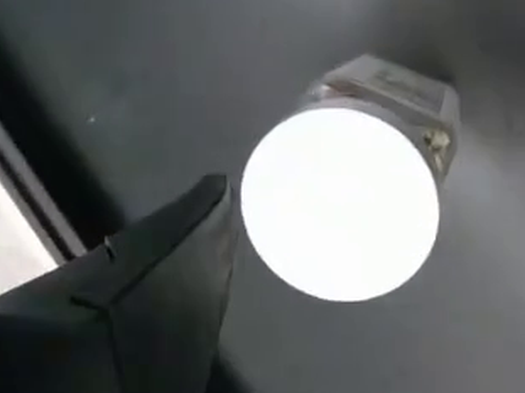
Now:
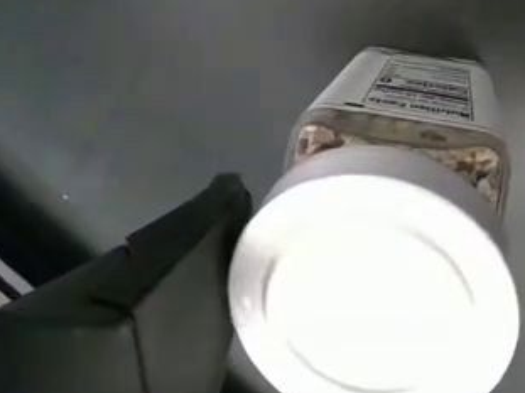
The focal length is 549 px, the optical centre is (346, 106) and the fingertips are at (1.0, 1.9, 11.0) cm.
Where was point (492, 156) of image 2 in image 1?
[445, 138]
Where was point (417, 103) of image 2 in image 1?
[407, 93]
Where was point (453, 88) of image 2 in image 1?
[429, 95]
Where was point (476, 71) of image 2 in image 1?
[450, 91]
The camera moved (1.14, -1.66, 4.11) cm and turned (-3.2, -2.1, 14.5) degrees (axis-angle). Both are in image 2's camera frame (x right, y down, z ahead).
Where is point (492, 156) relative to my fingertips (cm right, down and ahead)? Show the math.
Same point in image 1: (445, 138)
Lens distortion: small
With the camera's turn undone = (445, 138) rotated by (3.2, 2.1, -14.5) degrees = (467, 79)
Parallax in y = 79 − 156 = -77 px
Pixels from centre = 79 − 106 = -27 px
Depth = (focal length × move down − pixels from centre × move ahead) ÷ parallax = (549 × (-1.66) − (-27) × 4.11) ÷ (-77) = (-911.34 − (-110.97)) ÷ (-77) = -800.37 ÷ (-77) = 10.4 cm
Right of the camera = (x − centre x) × depth ÷ focal length = (492 − 346) × 10.4 ÷ 549 = 2.8 cm
Down from the camera = (y − centre y) × depth ÷ focal length = (156 − 106) × 10.4 ÷ 549 = 0.9 cm
From the fingertips = (right, down, depth) − fingertips = (2.8, 0.9, 10.4) − (1.0, 1.9, 11.0) = (1.8, -1.0, -0.6) cm
Would closing now pinch that exact spot? maybe
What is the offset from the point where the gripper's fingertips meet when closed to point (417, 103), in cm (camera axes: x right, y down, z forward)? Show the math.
Same point in image 1: (407, 93)
Lens distortion: small
With the camera's turn undone = (407, 93) rotated by (3.2, 2.1, -14.5) degrees = (418, 45)
Parallax in y = 45 − 103 = -58 px
Pixels from centre = 45 − 106 = -61 px
Depth = (focal length × move down − pixels from centre × move ahead) ÷ parallax = (549 × (-1.66) − (-61) × 4.11) ÷ (-58) = (-911.34 − (-250.71)) ÷ (-58) = -660.63 ÷ (-58) = 11.4 cm
Right of the camera = (x − centre x) × depth ÷ focal length = (417 − 346) × 11.4 ÷ 549 = 1.5 cm
Down from the camera = (y − centre y) × depth ÷ focal length = (103 − 106) × 11.4 ÷ 549 = -0.1 cm
From the fingertips = (right, down, depth) − fingertips = (1.5, -0.1, 11.4) − (1.0, 1.9, 11.0) = (0.5, -2.0, 0.4) cm
Would closing now pinch that exact spot? maybe
